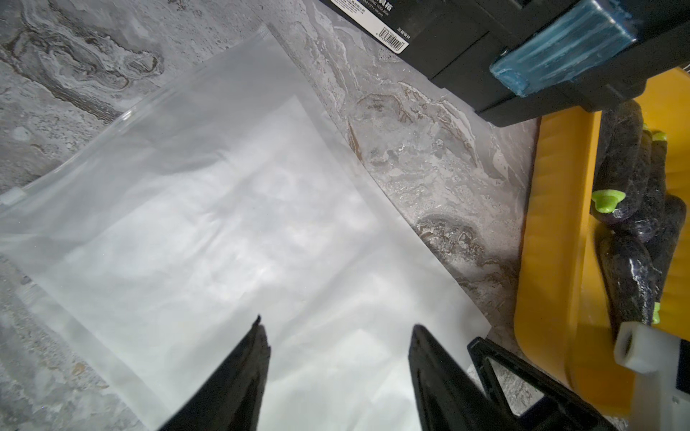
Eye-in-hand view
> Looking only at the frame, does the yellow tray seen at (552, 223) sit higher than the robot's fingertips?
Yes.
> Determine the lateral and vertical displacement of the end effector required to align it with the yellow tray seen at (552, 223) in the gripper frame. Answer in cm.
The gripper should go 22.6 centimeters to the right and 4.5 centimeters down.
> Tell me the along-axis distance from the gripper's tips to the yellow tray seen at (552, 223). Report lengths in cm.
I'd say 15.7 centimeters.
